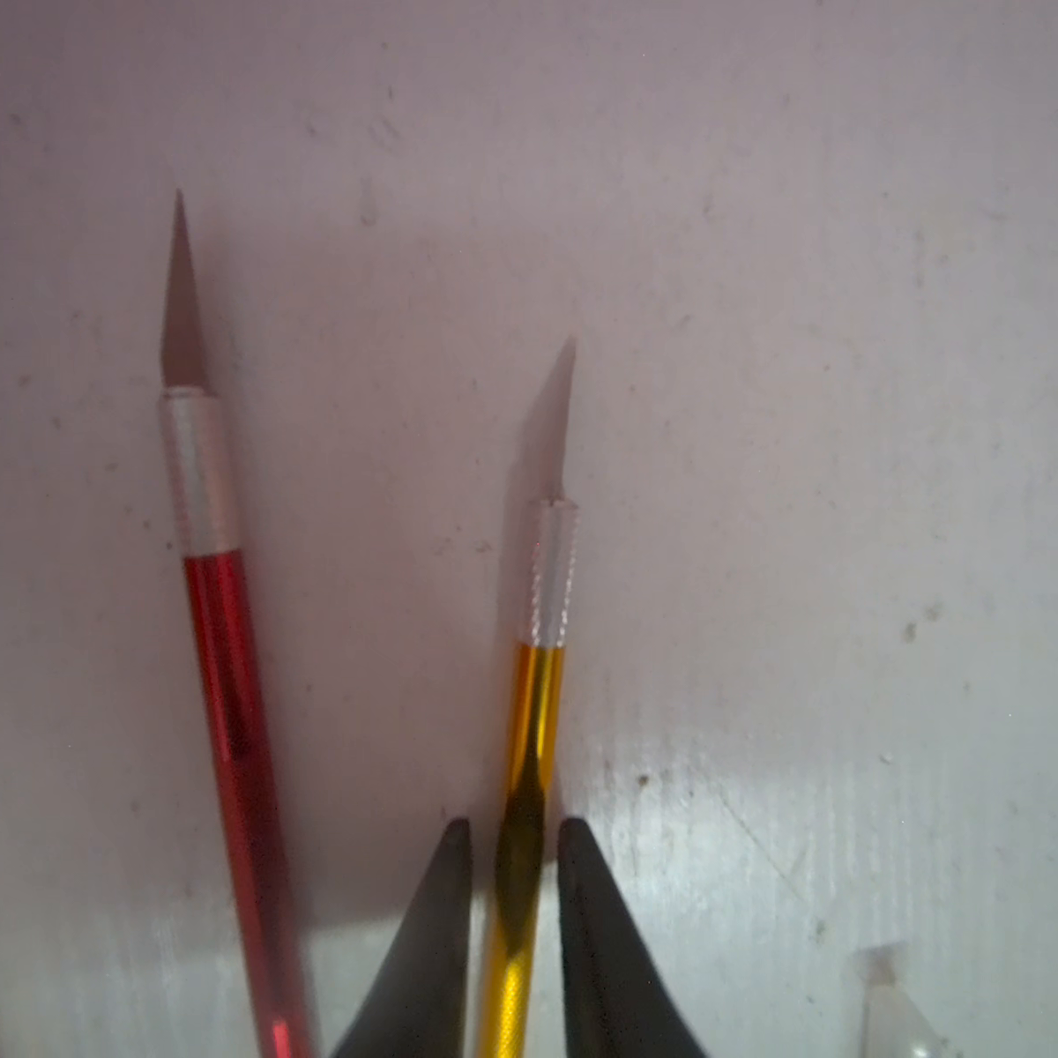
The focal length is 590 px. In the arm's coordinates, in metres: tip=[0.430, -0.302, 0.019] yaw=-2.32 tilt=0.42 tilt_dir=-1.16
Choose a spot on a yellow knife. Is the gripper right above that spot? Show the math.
Yellow knife: at (536, 733)
Spot straight below the gripper: (514, 854)
Offset right in the image ≈ 0.004 m
Offset up in the image ≈ 0.020 m
Image right, in the arm's axes = (cos(yaw), sin(yaw)) = (cos(-2.32), sin(-2.32)) = (-0.681, -0.732)
Image up, in the arm's axes = (-sin(yaw), cos(yaw)) = (0.732, -0.681)
Move = offset right * image right + offset up * image up = 0.004 * (-0.681, -0.732) + 0.020 * (0.732, -0.681) = (0.012, -0.017) m
New position = tip + move = (0.430, -0.302) + (0.012, -0.017) = (0.442, -0.319) m
Distance to move = sqrt(0.012^2 + (-0.017)^2) = 0.021 m
Lined up (within 0.02 m)? 0.021 >= 0.02, so no
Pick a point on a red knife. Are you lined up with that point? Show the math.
Red knife: at (231, 688)
Spot straight below the gripper: (514, 854)
Offset right in the image ≈ -0.041 m
Offset up in the image ≈ 0.030 m
Image right, in the arm's axes = (cos(yaw), sin(yaw)) = (cos(-2.32), sin(-2.32)) = (-0.681, -0.732)
Image up, in the arm's axes = (-sin(yaw), cos(yaw)) = (0.732, -0.681)
Move = offset right * image right + offset up * image up = -0.041 * (-0.681, -0.732) + 0.030 * (0.732, -0.681) = (0.050, 0.010) m
New position = tip + move = (0.430, -0.302) + (0.050, 0.010) = (0.480, -0.292) m
Distance to move = sqrt(0.050^2 + 0.010^2) = 0.051 m
Lined up (within 0.02 m)? 0.051 >= 0.02, so no
